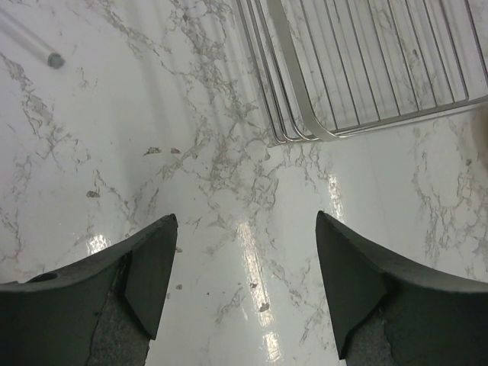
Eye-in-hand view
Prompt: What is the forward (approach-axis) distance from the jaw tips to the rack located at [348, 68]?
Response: 249 mm.

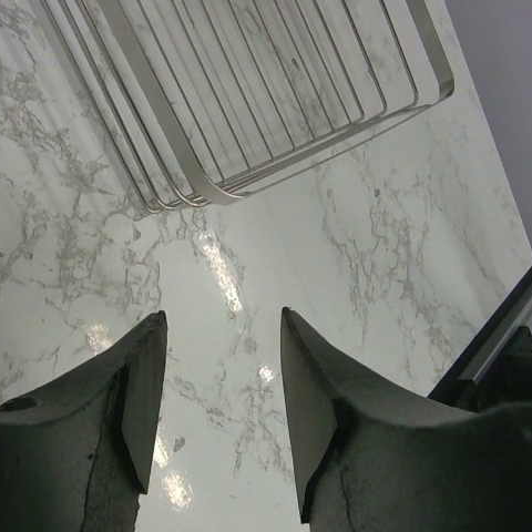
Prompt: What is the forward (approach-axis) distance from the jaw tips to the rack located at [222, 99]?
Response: 269 mm.

